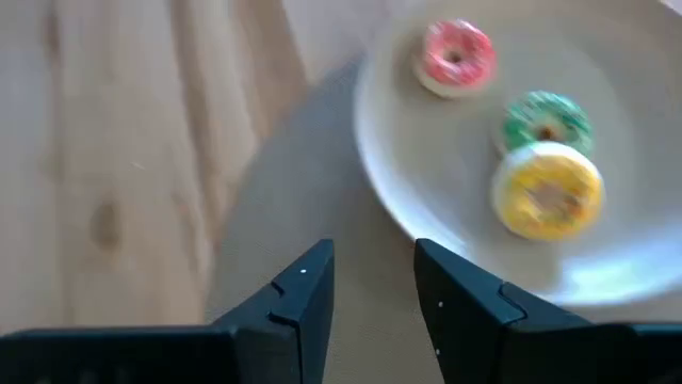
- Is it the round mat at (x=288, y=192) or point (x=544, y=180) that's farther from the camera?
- The round mat at (x=288, y=192).
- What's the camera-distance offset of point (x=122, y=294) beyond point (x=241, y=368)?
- 17.0 centimetres.
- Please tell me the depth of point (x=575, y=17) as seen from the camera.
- 21.1 centimetres.
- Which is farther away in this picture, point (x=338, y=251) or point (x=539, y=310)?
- Point (x=338, y=251).
